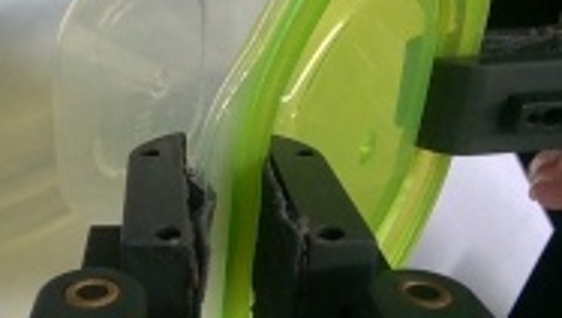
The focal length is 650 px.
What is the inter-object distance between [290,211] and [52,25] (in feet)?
0.566

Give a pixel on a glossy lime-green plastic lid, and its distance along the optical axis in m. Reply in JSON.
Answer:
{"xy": [362, 82], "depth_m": 0.158}

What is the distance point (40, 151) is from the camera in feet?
0.662

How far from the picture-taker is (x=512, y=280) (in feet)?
1.438

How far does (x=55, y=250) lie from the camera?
193 millimetres

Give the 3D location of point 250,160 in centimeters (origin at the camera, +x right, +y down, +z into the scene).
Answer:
(-0.5, 0.0, 9.8)

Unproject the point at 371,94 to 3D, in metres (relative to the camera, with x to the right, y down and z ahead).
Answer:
(0.020, -0.015, 0.163)

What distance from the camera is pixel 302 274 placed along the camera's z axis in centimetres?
7.6

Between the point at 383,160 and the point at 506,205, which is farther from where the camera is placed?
the point at 506,205

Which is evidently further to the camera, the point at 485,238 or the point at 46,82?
the point at 485,238

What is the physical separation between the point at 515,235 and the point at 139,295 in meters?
0.433

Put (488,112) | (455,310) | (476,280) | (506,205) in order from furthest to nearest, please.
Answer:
1. (506,205)
2. (476,280)
3. (488,112)
4. (455,310)

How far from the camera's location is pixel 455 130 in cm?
17.3

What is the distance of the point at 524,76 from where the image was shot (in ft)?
0.555

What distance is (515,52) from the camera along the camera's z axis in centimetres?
18.1

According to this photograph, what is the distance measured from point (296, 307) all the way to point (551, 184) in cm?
18.4

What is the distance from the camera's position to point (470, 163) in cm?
45.7

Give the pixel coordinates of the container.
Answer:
(169, 94)
